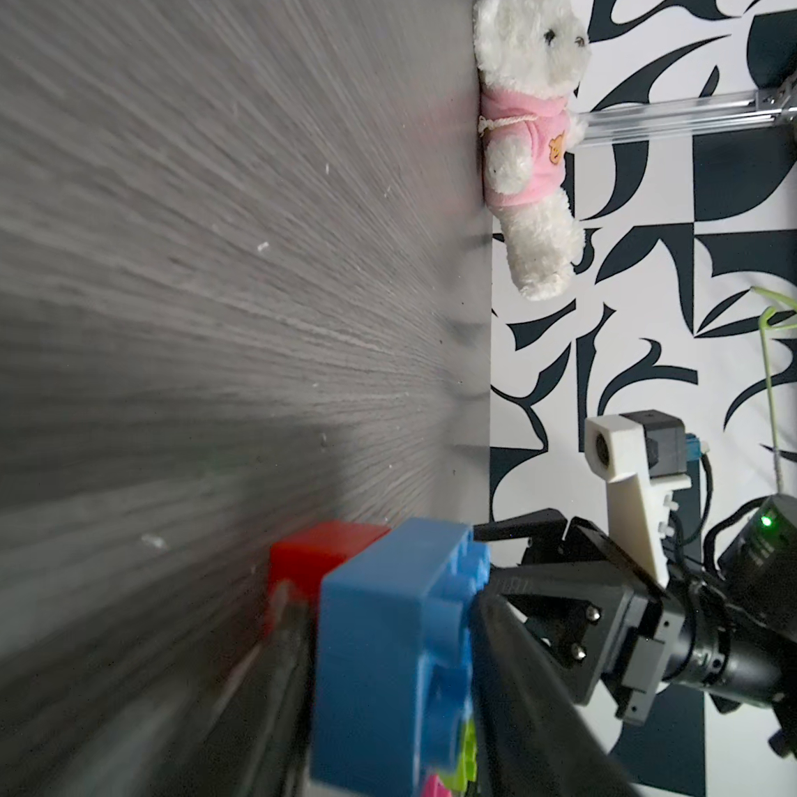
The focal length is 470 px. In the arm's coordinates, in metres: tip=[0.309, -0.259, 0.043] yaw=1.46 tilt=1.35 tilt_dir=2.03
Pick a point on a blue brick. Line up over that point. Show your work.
Blue brick: at (388, 685)
Spot straight below the gripper: (271, 613)
Gap right in the picture ~ -0.023 m (measured parallel to the ground, though from here the point appears right of the landing spot)
Gap up in the picture ~ 0.001 m
Picture right, in the arm's axes = (cos(yaw), sin(yaw)) = (cos(1.46), sin(1.46)) = (0.111, 0.994)
Picture up, in the arm's axes = (-sin(yaw), cos(yaw)) = (-0.994, 0.111)
Move = gap right * picture right + gap up * picture up = -0.023 * (0.111, 0.994) + 0.001 * (-0.994, 0.111) = (-0.004, -0.023) m
New position = tip + move = (0.309, -0.259) + (-0.004, -0.023) = (0.305, -0.282) m
Length of the move = sqrt((-0.004)**2 + (-0.023)**2) = 0.023 m
Lined up before moving (within 0.02 m)? 0.023 >= 0.02, so no
